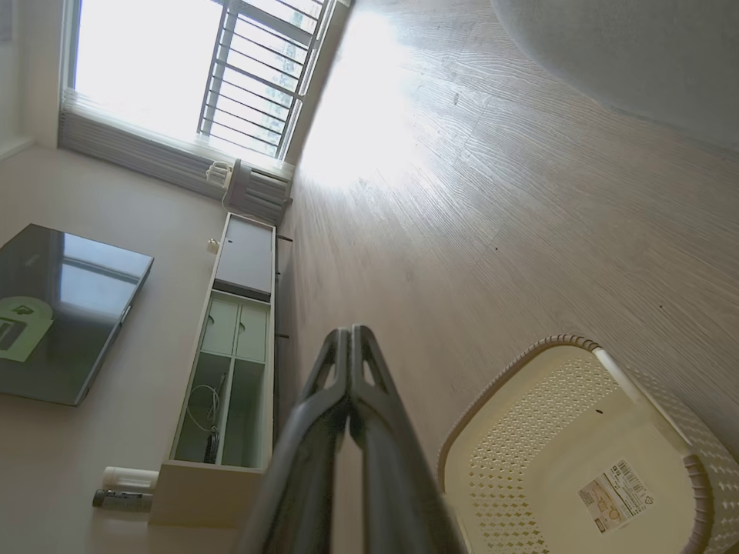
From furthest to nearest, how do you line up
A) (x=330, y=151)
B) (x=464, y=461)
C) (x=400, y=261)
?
(x=330, y=151)
(x=400, y=261)
(x=464, y=461)

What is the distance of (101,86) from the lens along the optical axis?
130.98 inches

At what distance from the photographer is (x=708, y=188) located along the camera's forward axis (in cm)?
45.5

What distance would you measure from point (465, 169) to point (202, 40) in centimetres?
346.1

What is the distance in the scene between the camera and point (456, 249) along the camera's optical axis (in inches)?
35.50

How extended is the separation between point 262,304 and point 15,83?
3.12 metres

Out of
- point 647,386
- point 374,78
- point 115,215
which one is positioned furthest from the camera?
point 115,215

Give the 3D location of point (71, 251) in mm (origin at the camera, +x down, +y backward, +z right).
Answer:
(-151, -2167, -1804)

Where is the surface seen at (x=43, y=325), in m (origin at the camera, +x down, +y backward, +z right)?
(0.231, -1.693, -1.559)

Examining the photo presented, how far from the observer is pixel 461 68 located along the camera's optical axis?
42.76 inches

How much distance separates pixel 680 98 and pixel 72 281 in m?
2.54

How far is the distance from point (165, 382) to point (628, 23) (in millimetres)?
2063

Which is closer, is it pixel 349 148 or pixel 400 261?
pixel 400 261

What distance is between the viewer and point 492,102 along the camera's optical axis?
909mm

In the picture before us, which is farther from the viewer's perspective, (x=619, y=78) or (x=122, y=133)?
(x=122, y=133)

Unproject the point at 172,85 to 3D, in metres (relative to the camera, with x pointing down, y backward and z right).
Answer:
(-1.801, -3.416, -1.856)

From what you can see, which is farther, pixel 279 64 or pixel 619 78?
pixel 279 64

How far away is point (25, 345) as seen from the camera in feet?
5.17

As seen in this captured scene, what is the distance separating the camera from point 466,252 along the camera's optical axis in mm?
859

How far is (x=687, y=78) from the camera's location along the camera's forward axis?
8.95 inches

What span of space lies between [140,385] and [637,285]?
195.4 cm

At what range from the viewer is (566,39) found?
295 millimetres

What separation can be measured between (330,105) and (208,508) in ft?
8.48
